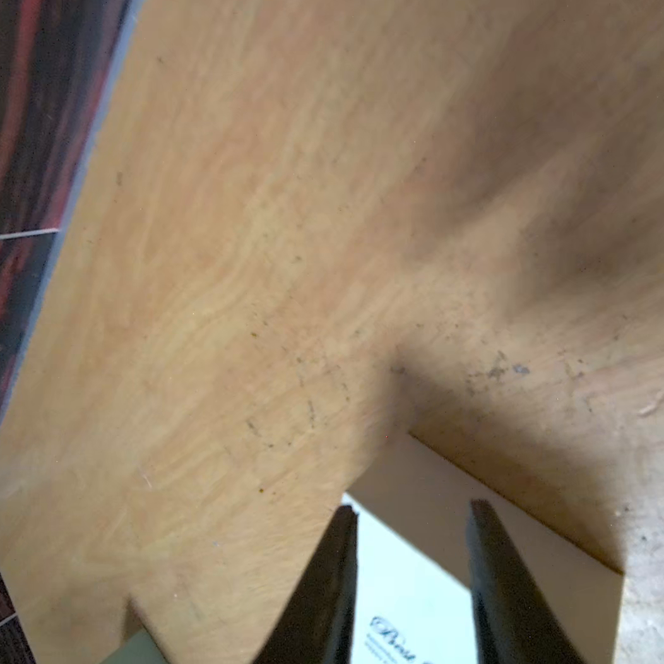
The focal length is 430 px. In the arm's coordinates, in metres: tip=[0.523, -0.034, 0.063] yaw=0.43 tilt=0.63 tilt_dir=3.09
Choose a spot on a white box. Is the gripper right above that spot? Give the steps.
White box: at (409, 497)
Going straight down, the gripper lands at: (500, 429)
Offset right in the image ≈ -0.019 m
Offset up in the image ≈ -0.017 m
Image right, in the arm's axes = (cos(yaw), sin(yaw)) = (cos(0.43), sin(0.43)) = (0.909, 0.417)
Image up, in the arm's axes = (-sin(yaw), cos(yaw)) = (-0.417, 0.909)
Move = offset right · image right + offset up · image up = -0.019 · (0.909, 0.417) + (-0.017) · (-0.417, 0.909) = (-0.010, -0.023) m
Target = tip + move = (0.523, -0.034) + (-0.010, -0.023) = (0.513, -0.057) m
Length of the move = √((-0.010)² + (-0.023)²) = 0.025 m
Lined up (within 0.02 m)? 0.025 ≥ 0.02, so no
